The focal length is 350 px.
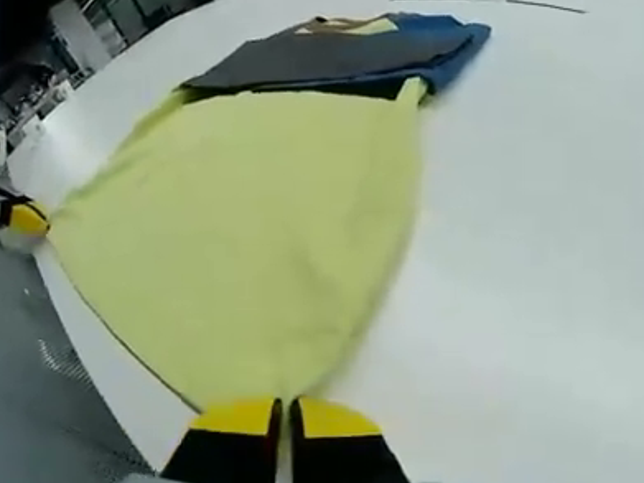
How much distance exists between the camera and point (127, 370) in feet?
0.514

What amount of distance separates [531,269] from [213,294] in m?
0.149

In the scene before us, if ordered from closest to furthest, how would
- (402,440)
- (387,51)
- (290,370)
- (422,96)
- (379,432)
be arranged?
1. (379,432)
2. (402,440)
3. (290,370)
4. (422,96)
5. (387,51)

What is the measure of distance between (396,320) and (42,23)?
6280mm

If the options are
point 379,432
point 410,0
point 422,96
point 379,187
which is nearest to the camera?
point 379,432

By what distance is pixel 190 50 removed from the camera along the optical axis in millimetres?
601

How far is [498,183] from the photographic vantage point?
0.161m

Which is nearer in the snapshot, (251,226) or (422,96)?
(251,226)

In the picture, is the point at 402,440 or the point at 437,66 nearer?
the point at 402,440

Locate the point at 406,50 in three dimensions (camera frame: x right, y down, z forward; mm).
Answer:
(75, -159, 255)

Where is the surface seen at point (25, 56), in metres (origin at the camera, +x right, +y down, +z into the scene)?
(-4.487, -2.905, 3.314)

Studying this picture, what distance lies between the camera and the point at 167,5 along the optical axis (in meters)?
4.024

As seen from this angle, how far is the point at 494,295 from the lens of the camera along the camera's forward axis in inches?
5.04

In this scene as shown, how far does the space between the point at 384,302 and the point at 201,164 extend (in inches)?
7.23

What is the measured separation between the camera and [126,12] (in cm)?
396.5

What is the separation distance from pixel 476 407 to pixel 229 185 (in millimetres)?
191

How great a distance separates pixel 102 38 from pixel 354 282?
6.231m

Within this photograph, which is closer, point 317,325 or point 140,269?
point 317,325

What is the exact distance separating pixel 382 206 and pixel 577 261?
99 mm

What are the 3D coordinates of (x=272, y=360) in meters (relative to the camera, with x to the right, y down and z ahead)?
(-0.019, 0.049, 0.135)

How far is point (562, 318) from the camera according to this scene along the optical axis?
0.111 meters

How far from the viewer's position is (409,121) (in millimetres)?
203

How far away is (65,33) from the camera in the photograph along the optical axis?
3.651m
